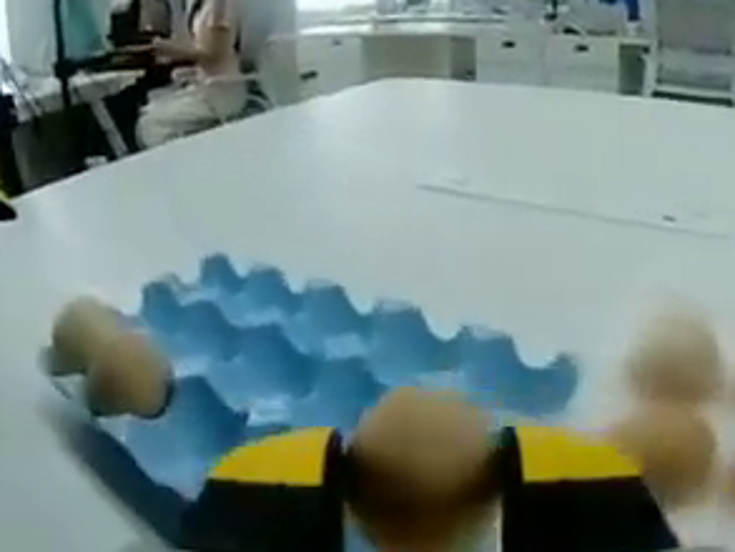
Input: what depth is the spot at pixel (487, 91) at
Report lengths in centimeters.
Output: 96.4 cm
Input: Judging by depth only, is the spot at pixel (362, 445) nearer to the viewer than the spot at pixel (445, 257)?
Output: Yes
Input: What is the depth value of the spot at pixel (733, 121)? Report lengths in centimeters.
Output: 67.7 cm
